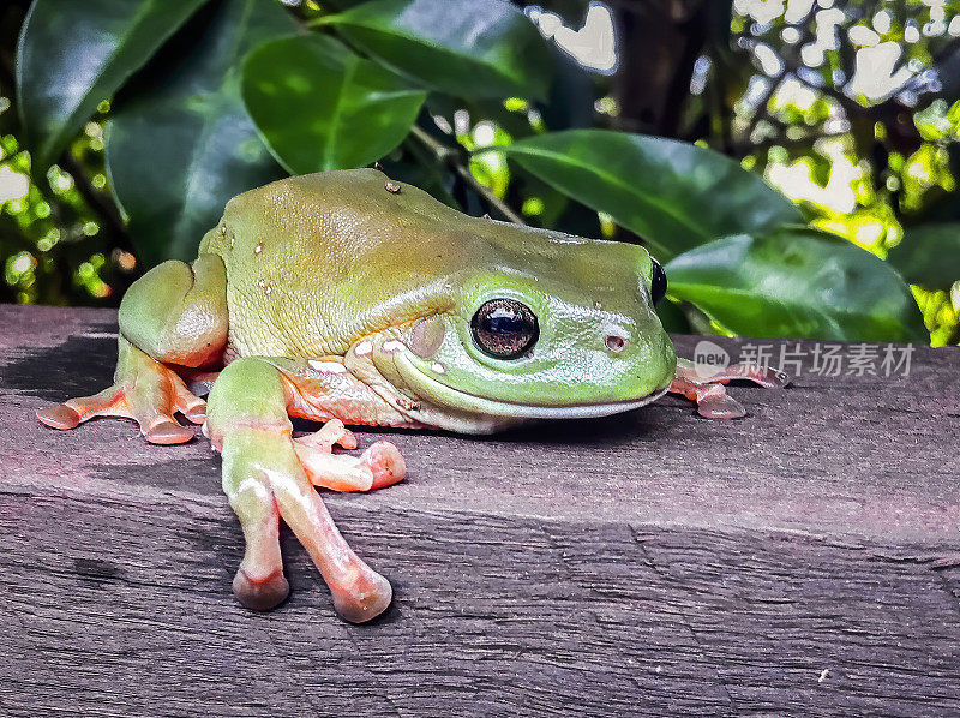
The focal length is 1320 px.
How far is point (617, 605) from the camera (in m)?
0.142
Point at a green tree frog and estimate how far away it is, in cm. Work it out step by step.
Pixel: (379, 349)
Edge pixels: (43, 410), (775, 374)
Apparent span = sqrt((775 - 43)^2 + (410 - 374)^2) = 733 px
True span: about 9.0 cm
Depth = focal length * true span / apparent span = 1320 * 9.0 / 733 = 16.2 cm
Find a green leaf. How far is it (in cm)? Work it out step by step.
Pixel: (654, 185)
Edge pixels: (498, 147), (801, 221)
Apparent span = sqrt((801 - 498)^2 + (221 - 147)^2) = 312 px
True span: about 5.1 cm
Depth = focal length * true span / apparent span = 1320 * 5.1 / 312 = 21.6 cm
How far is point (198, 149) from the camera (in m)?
0.205
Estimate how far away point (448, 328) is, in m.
0.157
